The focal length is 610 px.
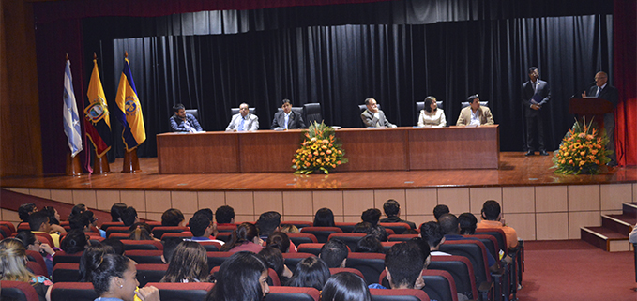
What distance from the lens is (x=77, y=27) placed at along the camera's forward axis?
1000cm

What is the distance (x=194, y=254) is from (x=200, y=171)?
21.9ft

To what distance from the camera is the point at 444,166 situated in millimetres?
8703

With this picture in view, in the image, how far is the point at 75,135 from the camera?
974 centimetres

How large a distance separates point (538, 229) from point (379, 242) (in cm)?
383

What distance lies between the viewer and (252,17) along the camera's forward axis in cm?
1109

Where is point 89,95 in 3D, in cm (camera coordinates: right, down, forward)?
(-369, -89, 988)

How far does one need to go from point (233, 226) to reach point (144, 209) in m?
3.09

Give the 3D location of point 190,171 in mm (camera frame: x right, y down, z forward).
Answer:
(-1961, 317, 9422)

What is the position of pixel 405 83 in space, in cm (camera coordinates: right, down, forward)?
(170, -130, 1192)

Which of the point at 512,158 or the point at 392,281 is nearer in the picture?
the point at 392,281

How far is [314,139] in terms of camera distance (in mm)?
8656

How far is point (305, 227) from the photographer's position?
493 cm

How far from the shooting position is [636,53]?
8484 mm

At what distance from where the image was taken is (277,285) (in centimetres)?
287

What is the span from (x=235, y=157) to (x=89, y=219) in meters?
4.28

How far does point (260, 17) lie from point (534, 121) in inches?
199

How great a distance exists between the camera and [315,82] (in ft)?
40.2

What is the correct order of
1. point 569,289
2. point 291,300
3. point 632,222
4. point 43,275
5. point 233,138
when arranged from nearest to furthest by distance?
point 291,300 < point 43,275 < point 569,289 < point 632,222 < point 233,138

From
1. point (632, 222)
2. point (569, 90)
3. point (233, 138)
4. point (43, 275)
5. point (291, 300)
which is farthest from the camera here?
point (569, 90)

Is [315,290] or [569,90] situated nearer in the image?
[315,290]

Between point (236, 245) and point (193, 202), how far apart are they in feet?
13.0

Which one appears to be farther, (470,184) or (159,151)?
(159,151)
